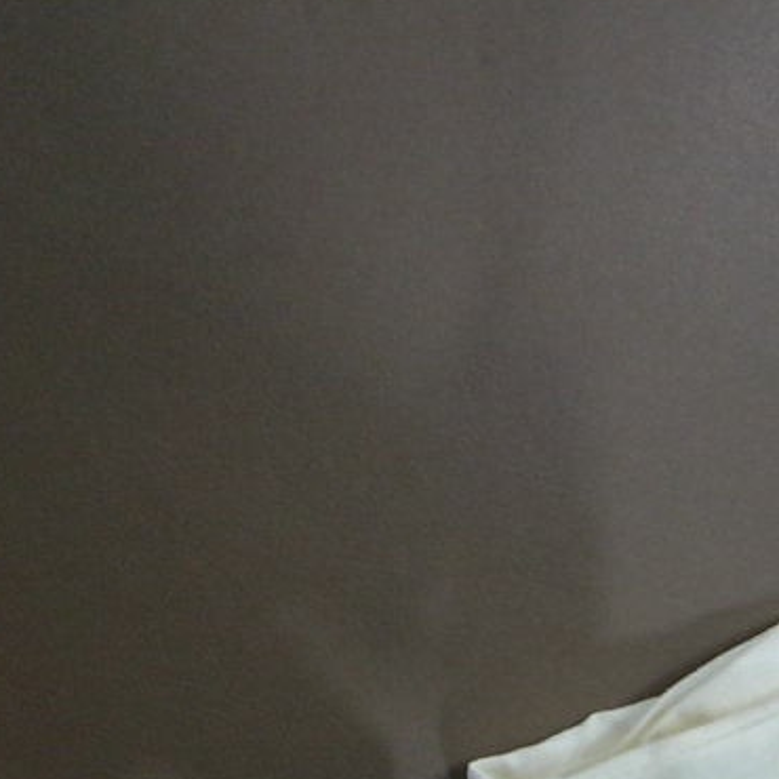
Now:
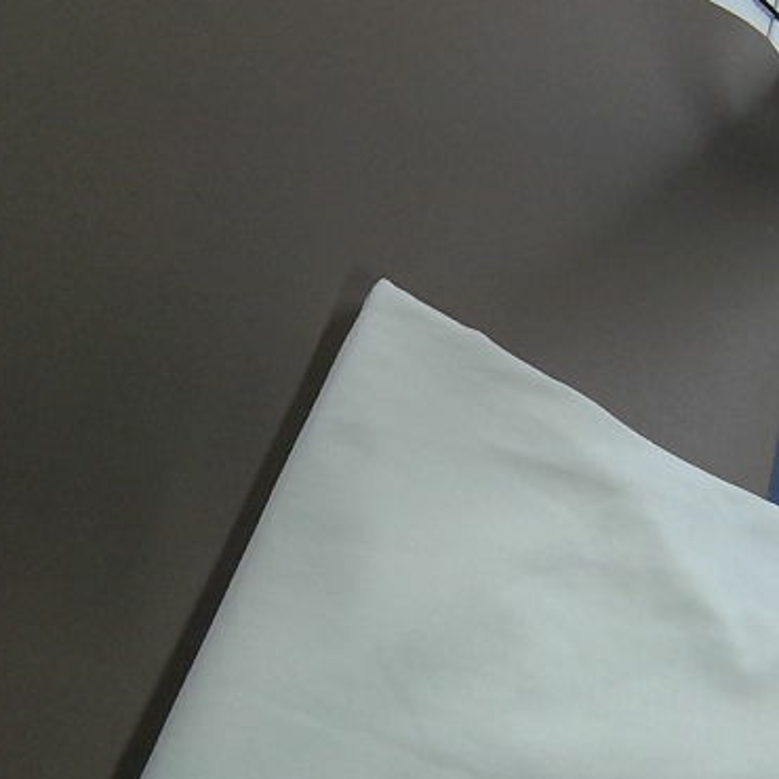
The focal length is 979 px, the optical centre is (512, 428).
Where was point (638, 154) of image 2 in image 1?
out of view
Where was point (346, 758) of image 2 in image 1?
out of view
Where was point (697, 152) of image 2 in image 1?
out of view
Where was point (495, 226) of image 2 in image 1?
out of view
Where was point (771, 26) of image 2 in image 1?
out of view
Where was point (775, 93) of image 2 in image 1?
out of view
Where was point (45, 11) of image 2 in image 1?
out of view
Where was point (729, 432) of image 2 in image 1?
out of view
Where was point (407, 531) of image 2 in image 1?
out of view
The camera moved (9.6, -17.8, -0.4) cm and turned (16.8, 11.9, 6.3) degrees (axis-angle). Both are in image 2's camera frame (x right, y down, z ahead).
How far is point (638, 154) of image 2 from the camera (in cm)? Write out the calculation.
Same point in image 1: out of view, so can't triangulate
Depth by eye ≈ 38.4 cm
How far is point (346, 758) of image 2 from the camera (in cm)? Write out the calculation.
Same point in image 1: out of view, so can't triangulate
Depth by eye ≈ 26.3 cm
